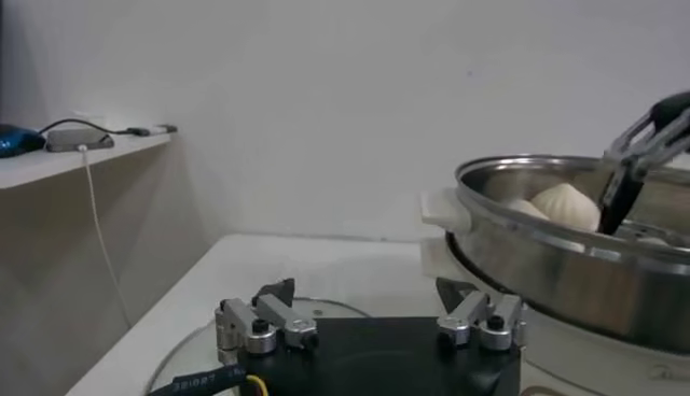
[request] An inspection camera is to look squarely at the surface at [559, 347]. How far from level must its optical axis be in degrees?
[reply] about 7°
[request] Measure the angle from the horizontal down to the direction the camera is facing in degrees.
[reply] about 20°
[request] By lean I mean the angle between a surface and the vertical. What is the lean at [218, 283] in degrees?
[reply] about 90°
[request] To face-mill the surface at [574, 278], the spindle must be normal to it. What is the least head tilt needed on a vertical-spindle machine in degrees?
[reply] about 89°
